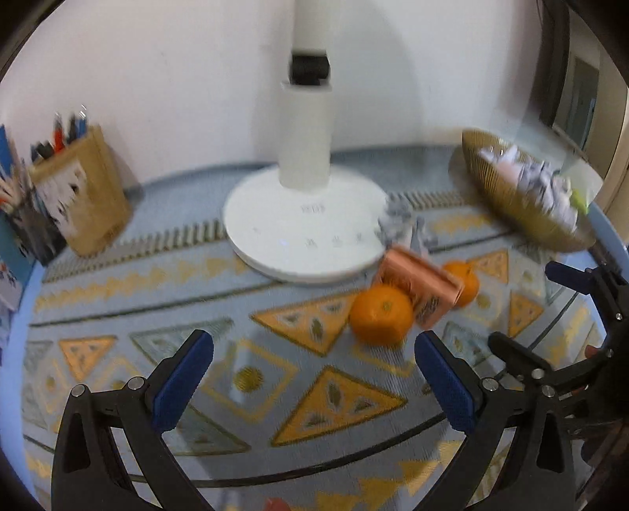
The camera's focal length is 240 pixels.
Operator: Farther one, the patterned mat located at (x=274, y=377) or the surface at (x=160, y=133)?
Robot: My answer is the surface at (x=160, y=133).
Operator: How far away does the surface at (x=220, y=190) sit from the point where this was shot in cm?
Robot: Approximately 20.4 centimeters.
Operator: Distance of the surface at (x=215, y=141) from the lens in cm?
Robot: I'd estimate 19.3 centimeters.
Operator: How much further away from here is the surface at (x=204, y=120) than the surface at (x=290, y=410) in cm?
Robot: Around 6.6 centimeters deeper.
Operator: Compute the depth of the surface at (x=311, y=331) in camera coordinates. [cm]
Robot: It's roughly 13.6 centimeters from the lens.
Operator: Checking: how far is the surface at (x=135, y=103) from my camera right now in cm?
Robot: The surface at (x=135, y=103) sits about 13.1 centimeters away.
